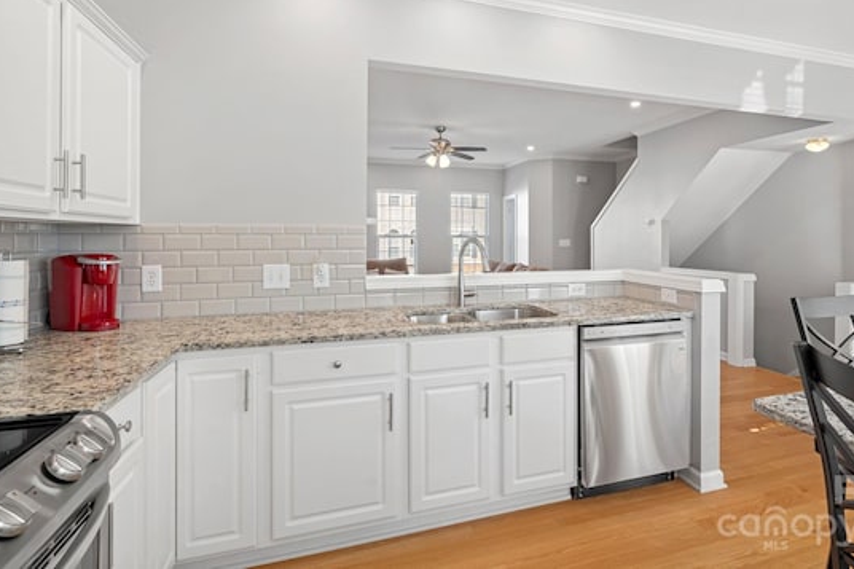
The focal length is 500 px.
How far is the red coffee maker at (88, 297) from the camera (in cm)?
200.4
